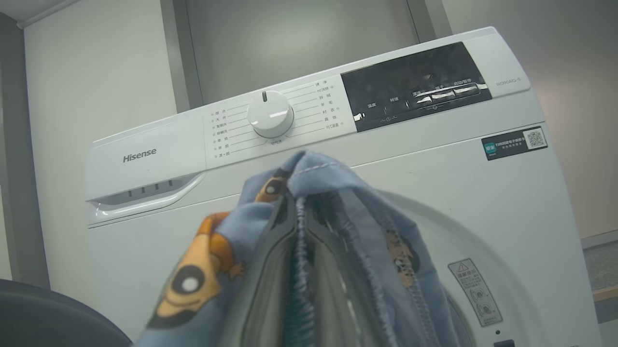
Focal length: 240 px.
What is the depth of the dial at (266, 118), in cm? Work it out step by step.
Real span: about 5.3 cm
Endpoints: (254, 129), (287, 101)
Span in the image = sqrt((287 - 254)^2 + (129 - 101)^2) = 43 px
Depth = focal length * real span / span in the image = 240 * 5.3 / 43 = 29.6 cm
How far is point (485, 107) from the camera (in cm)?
27.1
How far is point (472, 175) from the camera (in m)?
0.256
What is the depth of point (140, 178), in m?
0.322
